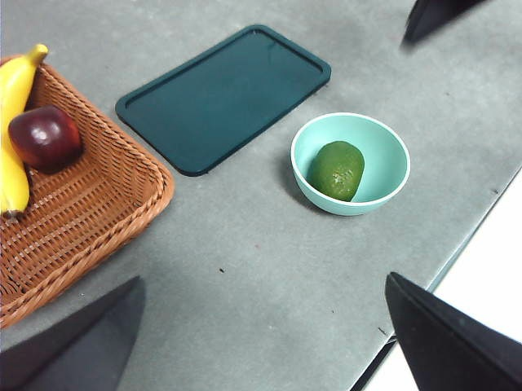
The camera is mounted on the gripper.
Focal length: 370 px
Looking at this photo, what's the depth of the avocado? Answer: 377 mm
How far does the camera sit from the dark round fruit? Answer: 368 mm
Any idea how wide the avocado is? Answer: 52 mm
